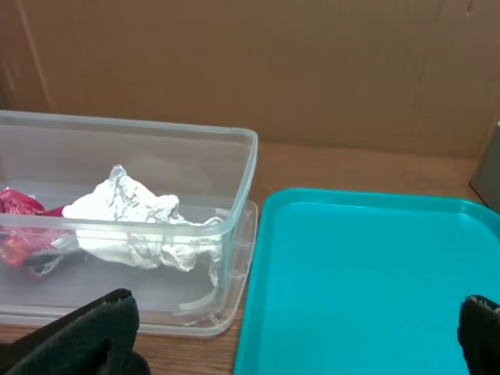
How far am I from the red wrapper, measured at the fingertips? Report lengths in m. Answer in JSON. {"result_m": 0.291}
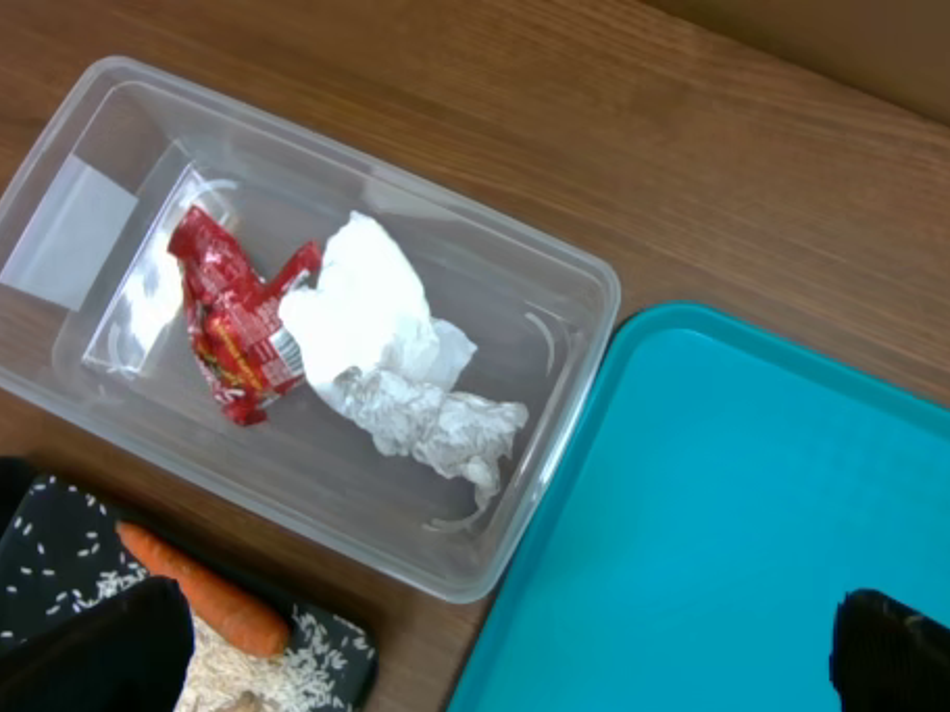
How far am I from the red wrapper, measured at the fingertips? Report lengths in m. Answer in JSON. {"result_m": 0.356}
